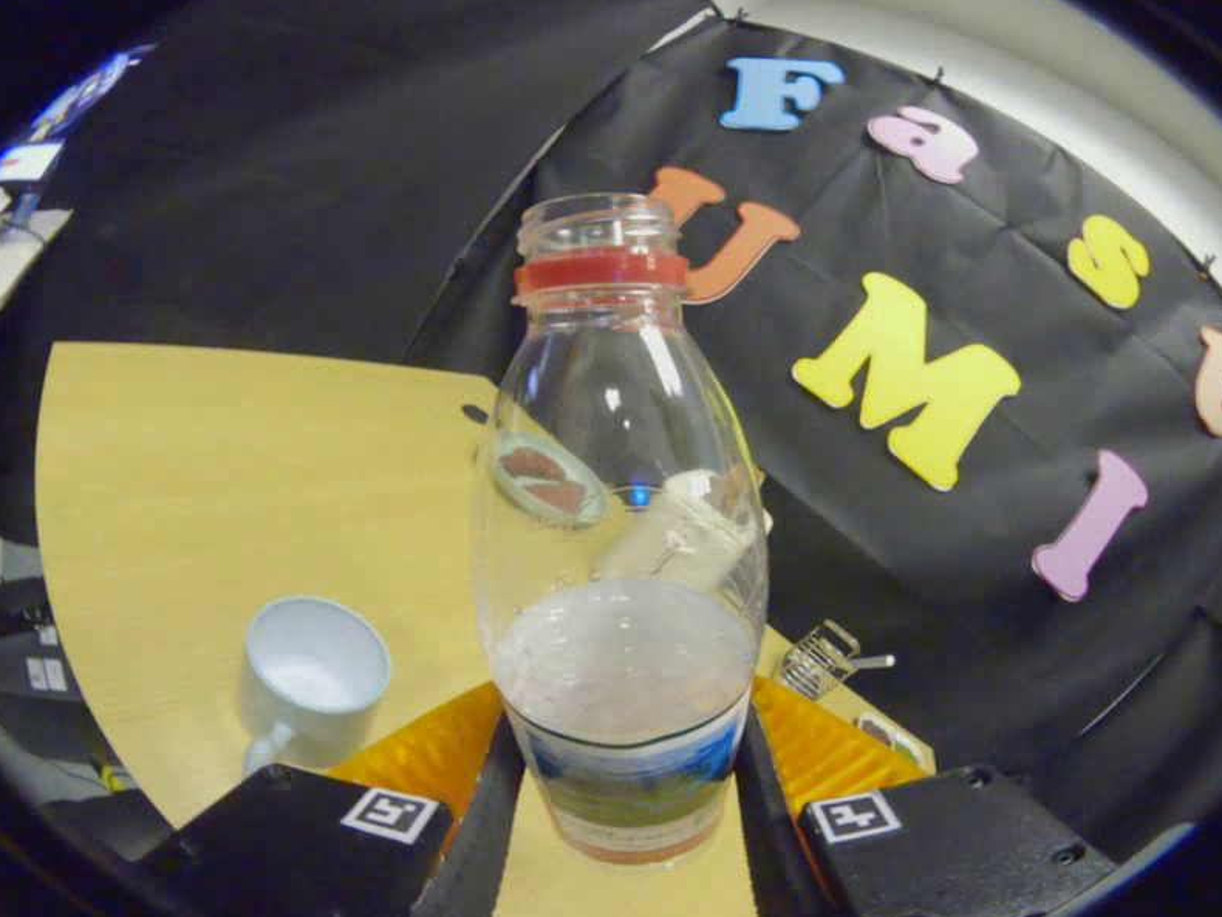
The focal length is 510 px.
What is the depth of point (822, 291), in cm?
79.5
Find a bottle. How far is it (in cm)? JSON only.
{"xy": [622, 574], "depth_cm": 8.3}
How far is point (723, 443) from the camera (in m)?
0.09
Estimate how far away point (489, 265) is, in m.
1.02
